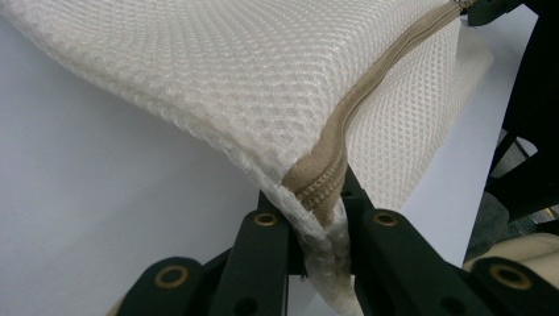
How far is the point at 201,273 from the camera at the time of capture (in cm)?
5.7

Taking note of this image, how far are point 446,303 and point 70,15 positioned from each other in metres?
0.141

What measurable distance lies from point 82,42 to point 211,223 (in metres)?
0.076

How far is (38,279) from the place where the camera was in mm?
85

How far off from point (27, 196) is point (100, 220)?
2.3 centimetres

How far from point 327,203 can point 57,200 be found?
90 millimetres

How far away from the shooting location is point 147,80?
0.084 m

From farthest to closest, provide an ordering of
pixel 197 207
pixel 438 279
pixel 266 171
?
pixel 197 207 → pixel 266 171 → pixel 438 279

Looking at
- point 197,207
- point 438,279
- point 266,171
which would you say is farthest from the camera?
point 197,207

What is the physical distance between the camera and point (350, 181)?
0.087 m

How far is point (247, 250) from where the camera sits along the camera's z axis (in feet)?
0.202

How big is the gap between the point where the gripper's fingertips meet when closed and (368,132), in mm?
47

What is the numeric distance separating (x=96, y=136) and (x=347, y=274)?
0.339ft

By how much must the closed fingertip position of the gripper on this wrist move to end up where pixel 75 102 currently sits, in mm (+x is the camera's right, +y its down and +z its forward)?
(-91, -30, 0)

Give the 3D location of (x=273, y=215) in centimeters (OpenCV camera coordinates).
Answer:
(-0.2, 1.5, 7.6)

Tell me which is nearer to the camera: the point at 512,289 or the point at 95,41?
the point at 512,289

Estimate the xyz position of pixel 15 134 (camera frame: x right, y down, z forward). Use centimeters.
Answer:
(-9.3, -0.8, 10.0)

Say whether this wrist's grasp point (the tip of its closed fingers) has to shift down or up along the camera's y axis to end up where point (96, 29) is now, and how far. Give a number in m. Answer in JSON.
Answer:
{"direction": "up", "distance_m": 0.054}

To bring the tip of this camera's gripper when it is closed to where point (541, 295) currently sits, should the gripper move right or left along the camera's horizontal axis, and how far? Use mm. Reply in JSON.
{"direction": "right", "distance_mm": 35}

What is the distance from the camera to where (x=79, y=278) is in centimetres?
8.9

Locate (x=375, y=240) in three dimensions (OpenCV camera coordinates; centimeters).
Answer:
(2.1, 1.8, 6.2)

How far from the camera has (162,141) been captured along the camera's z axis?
0.118 m

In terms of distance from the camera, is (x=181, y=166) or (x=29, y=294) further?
(x=181, y=166)

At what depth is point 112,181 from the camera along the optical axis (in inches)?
4.13

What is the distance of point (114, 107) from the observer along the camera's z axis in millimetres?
113

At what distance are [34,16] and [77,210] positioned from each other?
0.224ft
